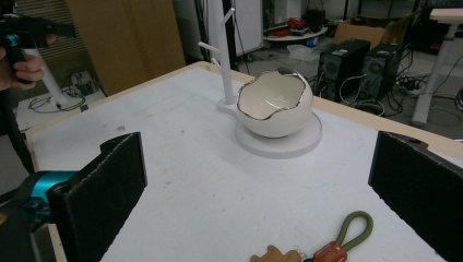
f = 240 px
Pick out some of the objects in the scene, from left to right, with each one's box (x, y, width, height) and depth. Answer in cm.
brown cardboard panel: [67, 0, 118, 95], 183.8 cm
white stand with hooks: [199, 1, 123, 158], 41.7 cm
white ceramic bowl: [237, 69, 76, 69], 46.1 cm
black computer tower: [314, 39, 56, 63], 157.1 cm
cardboard box: [334, 13, 81, 36], 217.3 cm
brown cardboard panel: [334, 22, 50, 27], 243.3 cm
black computer tower: [359, 43, 45, 57], 154.0 cm
brown cardboard panel: [383, 13, 32, 31], 225.0 cm

